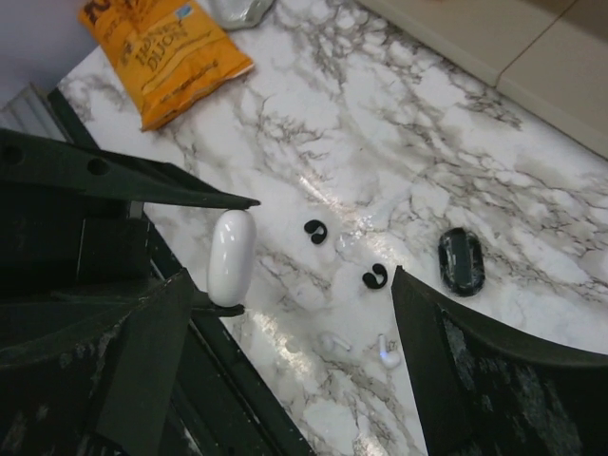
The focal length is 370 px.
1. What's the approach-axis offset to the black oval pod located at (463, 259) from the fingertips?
12.0 cm
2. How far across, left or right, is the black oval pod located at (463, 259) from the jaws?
15.3 cm to the right
